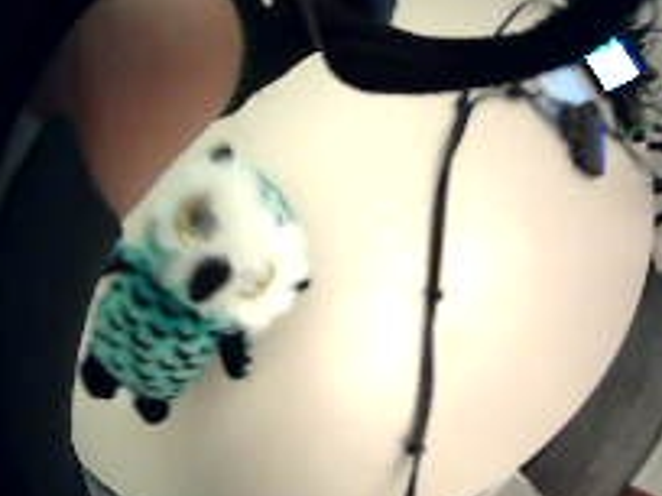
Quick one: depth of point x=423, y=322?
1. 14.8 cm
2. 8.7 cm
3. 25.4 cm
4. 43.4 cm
1

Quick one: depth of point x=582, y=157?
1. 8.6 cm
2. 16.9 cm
2

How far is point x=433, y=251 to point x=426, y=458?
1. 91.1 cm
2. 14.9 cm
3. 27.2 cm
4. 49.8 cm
2

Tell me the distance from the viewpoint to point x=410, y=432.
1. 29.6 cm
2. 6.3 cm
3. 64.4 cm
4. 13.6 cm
4

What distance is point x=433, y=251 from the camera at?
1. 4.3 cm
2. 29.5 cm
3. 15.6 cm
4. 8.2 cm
3

